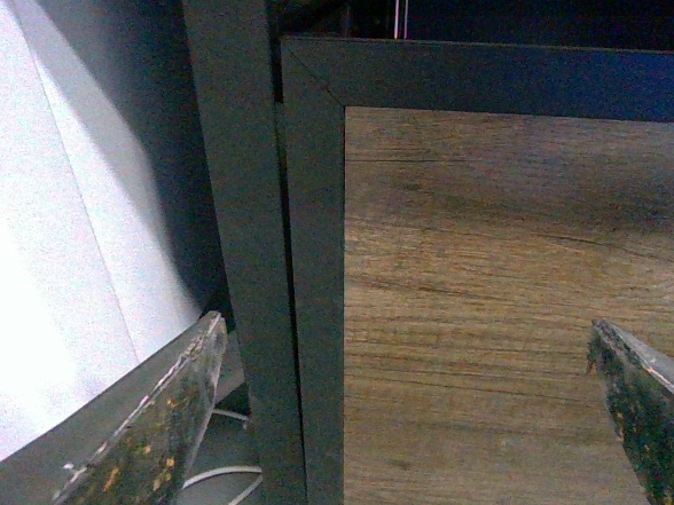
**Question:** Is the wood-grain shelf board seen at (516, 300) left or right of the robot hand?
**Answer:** Right, that's it.

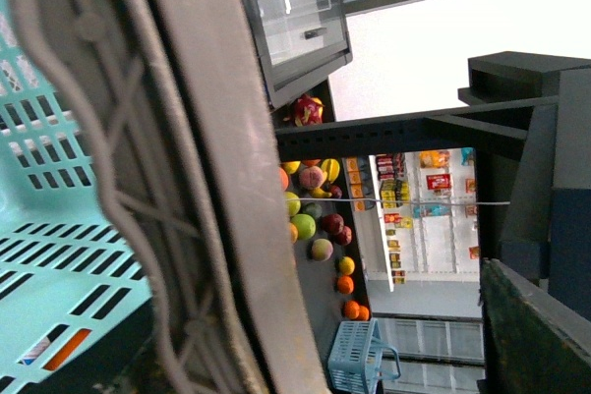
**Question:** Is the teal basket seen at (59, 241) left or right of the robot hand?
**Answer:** Left, that's it.

